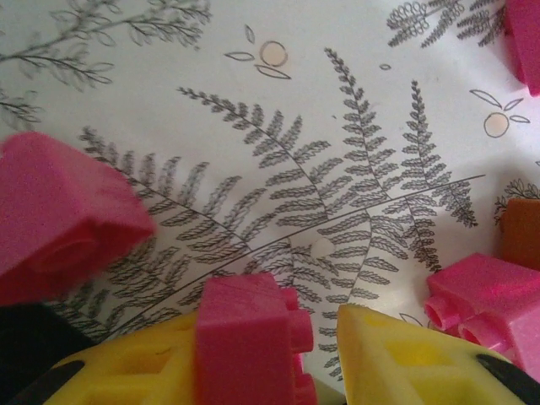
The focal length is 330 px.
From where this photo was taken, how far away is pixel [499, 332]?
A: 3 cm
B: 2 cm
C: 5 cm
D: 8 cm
D: 8 cm
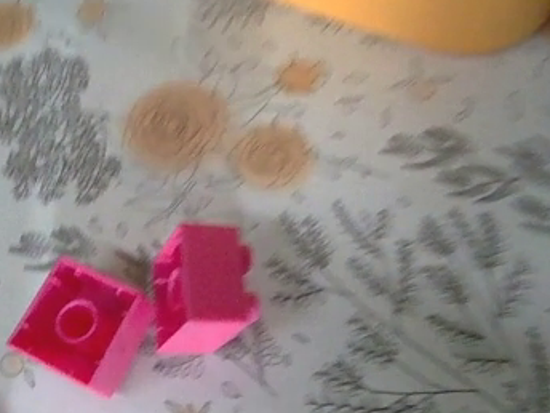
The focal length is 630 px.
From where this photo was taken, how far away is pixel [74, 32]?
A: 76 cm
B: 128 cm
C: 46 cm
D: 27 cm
D: 27 cm
